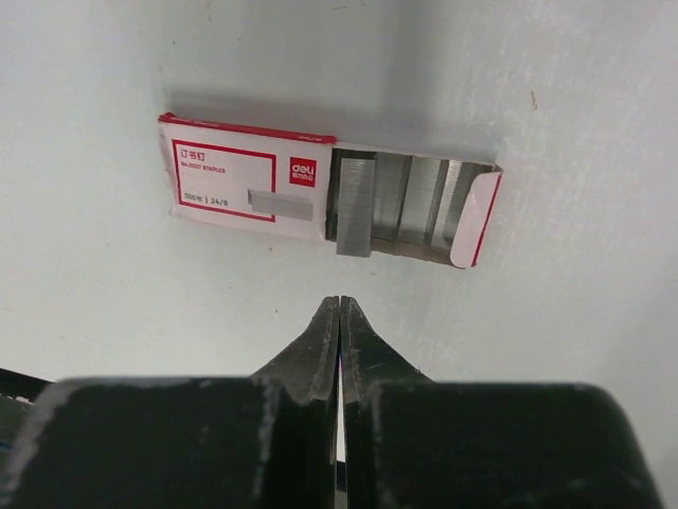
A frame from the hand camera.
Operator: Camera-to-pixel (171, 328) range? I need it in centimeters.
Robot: Roughly 21.6 centimetres
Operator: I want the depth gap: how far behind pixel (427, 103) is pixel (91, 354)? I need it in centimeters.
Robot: Roughly 10.5 centimetres
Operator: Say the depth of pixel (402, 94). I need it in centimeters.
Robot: Roughly 13.8 centimetres
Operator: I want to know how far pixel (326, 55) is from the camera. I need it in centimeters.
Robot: Roughly 13.7 centimetres
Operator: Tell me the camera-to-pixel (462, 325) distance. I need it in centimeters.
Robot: Roughly 17.6 centimetres
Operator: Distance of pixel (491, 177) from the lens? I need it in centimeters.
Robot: Roughly 13.5 centimetres
